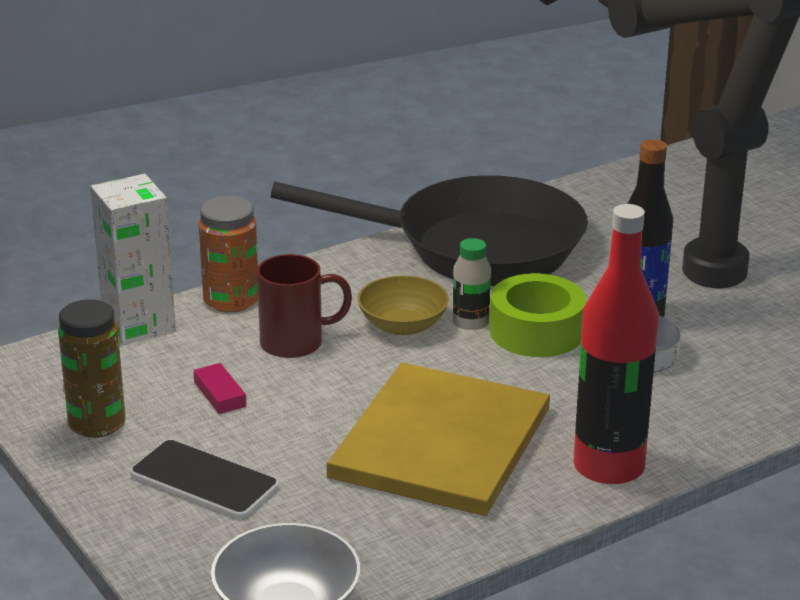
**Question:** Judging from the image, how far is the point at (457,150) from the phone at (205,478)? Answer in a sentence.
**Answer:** The straight-line distance between the point at (457,150) and the phone at (205,478) is 2.70 metres.

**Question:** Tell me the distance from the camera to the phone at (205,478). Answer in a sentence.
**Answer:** In this image, the depth of the phone at (205,478) is roughly 1.86 metres.

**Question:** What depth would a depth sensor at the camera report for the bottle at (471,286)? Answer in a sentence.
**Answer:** From where the picture was taken, the bottle at (471,286) is about 2.10 metres away.

